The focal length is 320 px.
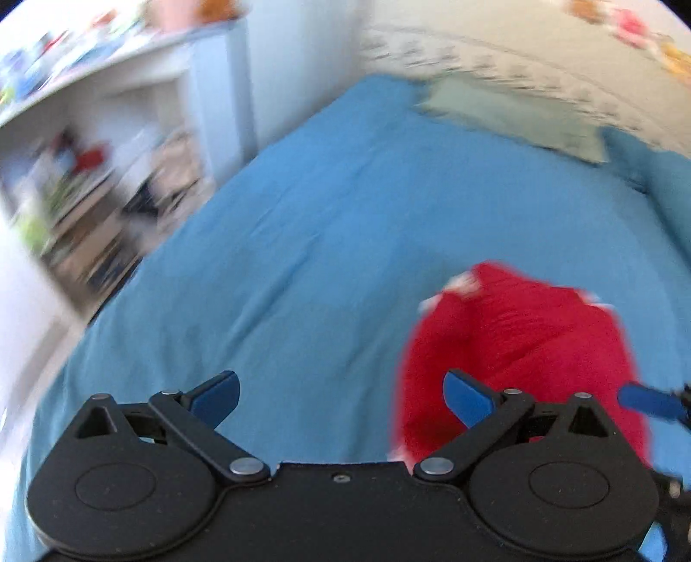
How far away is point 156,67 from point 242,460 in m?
0.764

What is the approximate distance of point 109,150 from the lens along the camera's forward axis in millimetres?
627

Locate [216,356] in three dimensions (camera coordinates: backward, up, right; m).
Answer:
(-0.319, -0.061, -0.135)

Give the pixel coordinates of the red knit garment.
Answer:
(531, 341)

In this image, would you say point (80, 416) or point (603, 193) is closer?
point (80, 416)

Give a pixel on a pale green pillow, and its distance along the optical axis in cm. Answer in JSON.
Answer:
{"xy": [513, 116], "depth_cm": 81.6}

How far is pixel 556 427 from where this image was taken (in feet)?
0.224

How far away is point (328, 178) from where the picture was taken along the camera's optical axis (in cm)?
55.1

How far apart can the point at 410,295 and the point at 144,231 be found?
0.777 m

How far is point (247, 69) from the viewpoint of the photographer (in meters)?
0.690

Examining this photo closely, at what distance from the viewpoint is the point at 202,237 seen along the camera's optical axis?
43.4 cm

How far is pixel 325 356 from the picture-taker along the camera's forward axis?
331 mm

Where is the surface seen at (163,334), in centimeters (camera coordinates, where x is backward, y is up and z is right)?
(-32.8, -4.2, -20.9)

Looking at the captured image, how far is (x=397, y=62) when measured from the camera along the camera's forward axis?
109.9 cm

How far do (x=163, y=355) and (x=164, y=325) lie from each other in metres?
0.041

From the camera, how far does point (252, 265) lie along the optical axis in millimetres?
405

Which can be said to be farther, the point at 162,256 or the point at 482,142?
the point at 482,142

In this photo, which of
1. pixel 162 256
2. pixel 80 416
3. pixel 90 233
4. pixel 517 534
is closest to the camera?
pixel 517 534

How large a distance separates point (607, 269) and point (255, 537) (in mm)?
665
